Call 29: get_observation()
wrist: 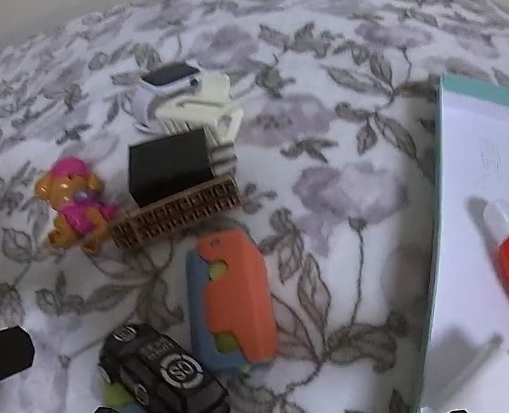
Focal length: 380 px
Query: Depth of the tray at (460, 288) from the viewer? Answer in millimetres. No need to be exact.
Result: That's 169 mm.
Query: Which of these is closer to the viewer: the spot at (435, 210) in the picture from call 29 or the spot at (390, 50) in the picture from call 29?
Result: The spot at (435, 210) in the picture from call 29 is closer to the camera.
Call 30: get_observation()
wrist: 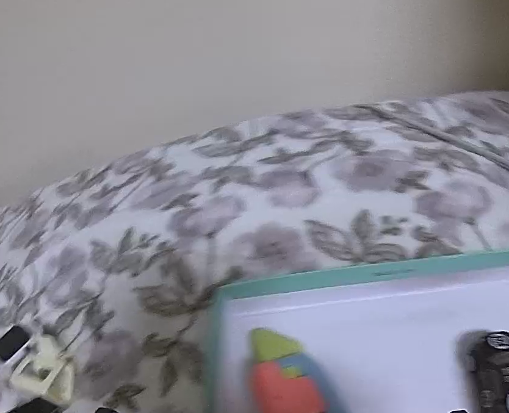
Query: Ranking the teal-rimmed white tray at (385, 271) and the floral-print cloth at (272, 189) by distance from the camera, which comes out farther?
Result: The floral-print cloth is farther.
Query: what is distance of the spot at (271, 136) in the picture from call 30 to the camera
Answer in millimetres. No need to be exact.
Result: That's 407 mm.
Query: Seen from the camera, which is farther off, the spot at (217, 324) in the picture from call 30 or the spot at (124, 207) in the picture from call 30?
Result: I think the spot at (124, 207) in the picture from call 30.
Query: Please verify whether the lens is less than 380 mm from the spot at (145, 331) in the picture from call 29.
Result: Yes.
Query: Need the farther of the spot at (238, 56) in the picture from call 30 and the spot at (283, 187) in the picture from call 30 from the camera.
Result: The spot at (238, 56) in the picture from call 30, it's more distant.
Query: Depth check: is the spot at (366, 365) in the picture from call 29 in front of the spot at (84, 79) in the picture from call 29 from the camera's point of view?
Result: Yes.
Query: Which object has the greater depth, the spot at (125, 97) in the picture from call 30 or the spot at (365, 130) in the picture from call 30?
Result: The spot at (125, 97) in the picture from call 30 is the farther one.
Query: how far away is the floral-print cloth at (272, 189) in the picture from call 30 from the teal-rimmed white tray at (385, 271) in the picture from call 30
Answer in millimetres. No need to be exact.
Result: roughly 147 mm
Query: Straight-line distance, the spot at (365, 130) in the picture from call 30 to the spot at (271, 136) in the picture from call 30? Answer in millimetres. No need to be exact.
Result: Around 100 mm, point to point.
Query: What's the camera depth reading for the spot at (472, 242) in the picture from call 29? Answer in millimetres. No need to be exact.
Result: It's 181 mm away.
